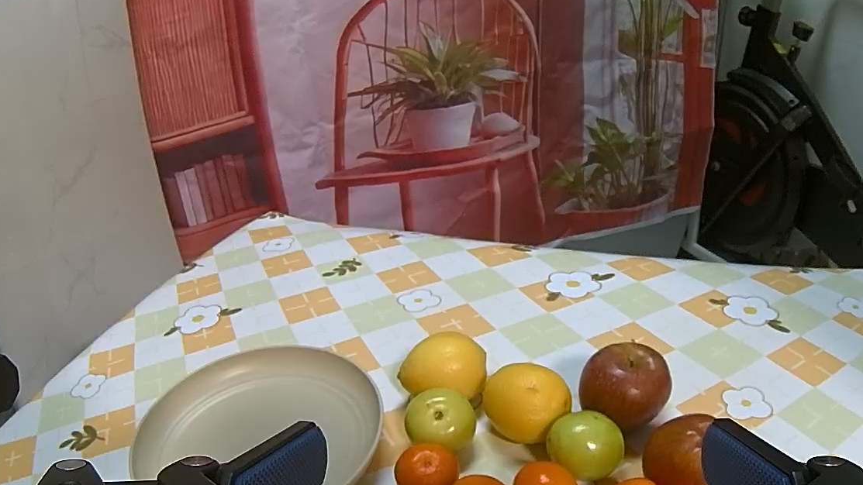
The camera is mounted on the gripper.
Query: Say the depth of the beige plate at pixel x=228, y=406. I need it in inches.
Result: 16.5 inches.
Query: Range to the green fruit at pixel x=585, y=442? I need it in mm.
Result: 346 millimeters.
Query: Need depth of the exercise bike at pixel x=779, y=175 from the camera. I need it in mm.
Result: 1323 millimeters.
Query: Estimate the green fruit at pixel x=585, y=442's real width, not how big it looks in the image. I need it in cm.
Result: 4.8 centimeters.
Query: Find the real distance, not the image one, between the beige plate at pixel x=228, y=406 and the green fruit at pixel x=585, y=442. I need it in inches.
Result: 11.2 inches.
